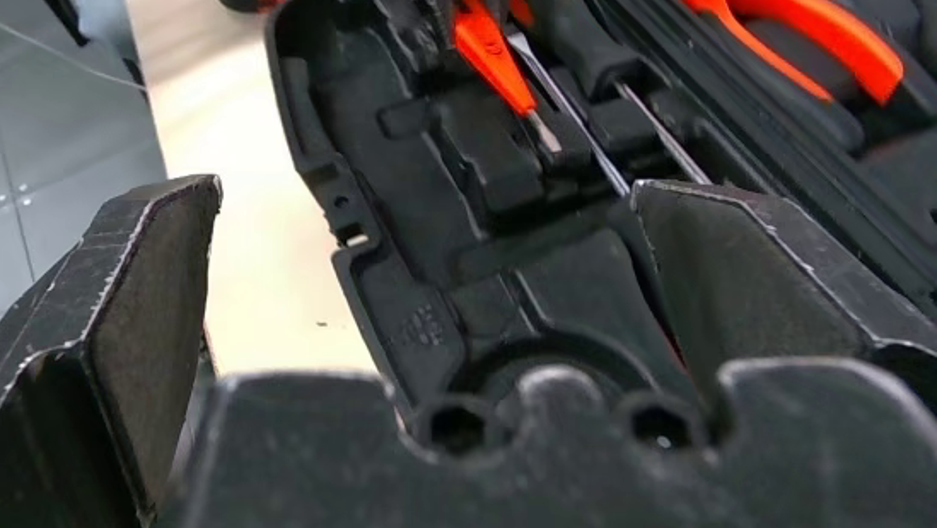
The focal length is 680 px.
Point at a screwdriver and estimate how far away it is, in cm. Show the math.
Location: (552, 11)
Edges: (586, 90), (630, 50)
Size in pixels = sqrt((630 - 586)**2 + (90 - 50)**2) = 59 px
Actual size ~ 2.2 cm
Distance from the camera = focal length * actual size / size in pixels = 680 * 2.2 / 59 = 25.4 cm
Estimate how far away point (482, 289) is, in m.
0.209
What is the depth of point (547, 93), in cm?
25.6
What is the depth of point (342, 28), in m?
0.305
